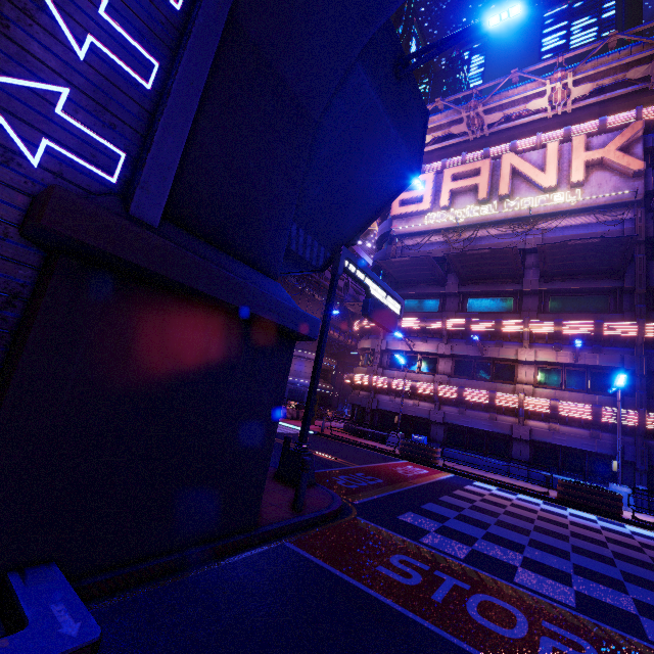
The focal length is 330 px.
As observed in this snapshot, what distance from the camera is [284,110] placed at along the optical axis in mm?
6562

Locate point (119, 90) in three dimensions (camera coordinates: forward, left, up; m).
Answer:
(4.12, 2.62, 2.98)

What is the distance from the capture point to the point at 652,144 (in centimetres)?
1983

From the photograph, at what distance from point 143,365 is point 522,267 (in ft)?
74.7

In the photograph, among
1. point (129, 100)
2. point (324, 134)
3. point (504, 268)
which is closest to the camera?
point (129, 100)

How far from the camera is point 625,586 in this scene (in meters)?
6.92

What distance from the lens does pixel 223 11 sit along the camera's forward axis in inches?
198

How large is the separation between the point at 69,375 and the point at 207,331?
1719mm

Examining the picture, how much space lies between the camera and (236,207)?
570cm

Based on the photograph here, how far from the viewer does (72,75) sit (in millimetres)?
3738

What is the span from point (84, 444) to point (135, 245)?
2.29m

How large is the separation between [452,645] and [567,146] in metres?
27.6

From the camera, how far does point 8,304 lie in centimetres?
337

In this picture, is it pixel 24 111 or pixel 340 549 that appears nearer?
pixel 24 111

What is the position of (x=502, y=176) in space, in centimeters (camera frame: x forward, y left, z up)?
(2283, -1223, 1052)

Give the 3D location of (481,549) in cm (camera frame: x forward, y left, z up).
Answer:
(739, -350, -503)

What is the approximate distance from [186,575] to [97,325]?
3.48 m

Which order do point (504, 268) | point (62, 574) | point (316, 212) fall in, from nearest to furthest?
point (62, 574), point (316, 212), point (504, 268)

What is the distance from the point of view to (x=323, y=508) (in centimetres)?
745

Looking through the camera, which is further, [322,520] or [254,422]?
[322,520]

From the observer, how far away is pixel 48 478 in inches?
133

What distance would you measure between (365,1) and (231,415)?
840 centimetres

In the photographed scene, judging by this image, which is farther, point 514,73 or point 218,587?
point 514,73
